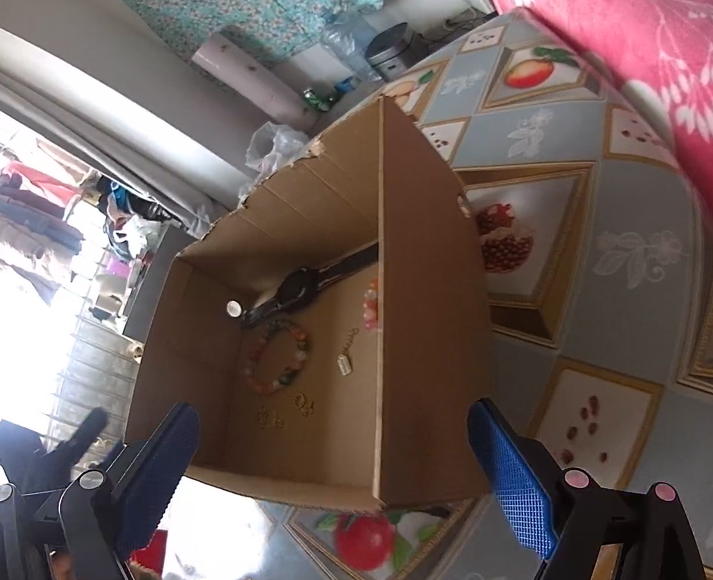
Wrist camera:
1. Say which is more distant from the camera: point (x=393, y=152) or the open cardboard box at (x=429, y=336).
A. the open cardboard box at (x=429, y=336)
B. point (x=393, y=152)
B. point (x=393, y=152)
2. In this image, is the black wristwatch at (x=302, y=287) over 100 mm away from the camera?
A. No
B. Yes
B. Yes
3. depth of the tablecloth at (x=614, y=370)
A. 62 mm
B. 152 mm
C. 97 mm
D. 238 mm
B. 152 mm
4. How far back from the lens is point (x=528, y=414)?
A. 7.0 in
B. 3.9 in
A. 7.0 in
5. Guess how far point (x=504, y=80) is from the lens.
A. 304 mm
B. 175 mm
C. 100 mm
A. 304 mm
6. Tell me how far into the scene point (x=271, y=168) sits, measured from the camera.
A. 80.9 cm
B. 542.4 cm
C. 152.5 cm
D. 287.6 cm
C. 152.5 cm
